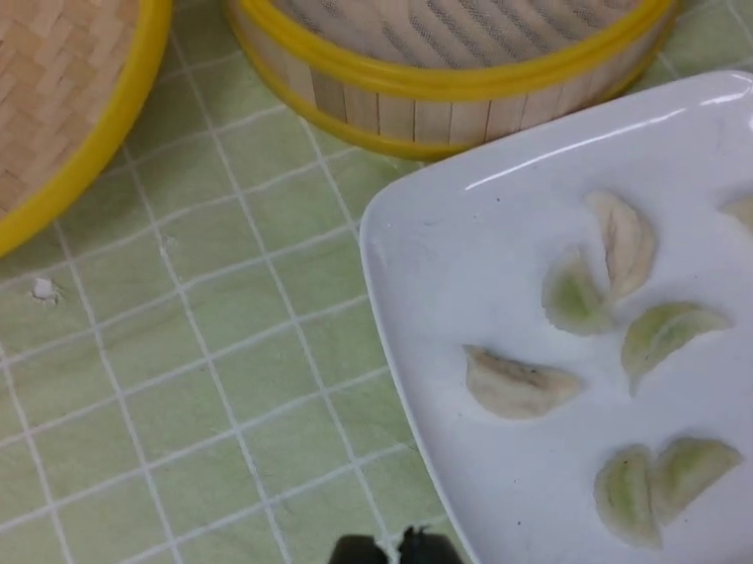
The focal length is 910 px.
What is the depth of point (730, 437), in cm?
43.4
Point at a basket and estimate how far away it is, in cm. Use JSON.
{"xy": [420, 77], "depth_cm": 41.8}
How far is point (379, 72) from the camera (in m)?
0.42
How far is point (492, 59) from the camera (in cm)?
46.8
